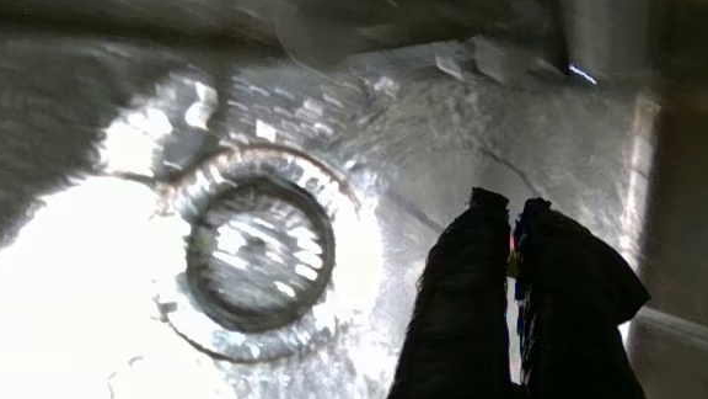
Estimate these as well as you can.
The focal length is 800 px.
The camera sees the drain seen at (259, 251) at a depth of 17 in.
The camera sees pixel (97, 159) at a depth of 16 in.
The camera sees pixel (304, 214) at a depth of 17 in.
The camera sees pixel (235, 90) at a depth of 16 in.
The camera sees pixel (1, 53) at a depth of 15 in.
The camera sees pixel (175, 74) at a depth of 16 in.
